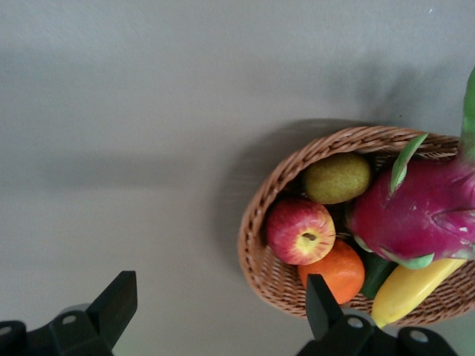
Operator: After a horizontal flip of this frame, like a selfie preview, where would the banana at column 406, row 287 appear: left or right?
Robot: left
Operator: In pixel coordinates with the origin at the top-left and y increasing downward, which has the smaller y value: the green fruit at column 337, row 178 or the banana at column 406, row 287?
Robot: the green fruit
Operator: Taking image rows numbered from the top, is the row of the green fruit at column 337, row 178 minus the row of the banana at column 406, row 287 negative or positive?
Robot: negative
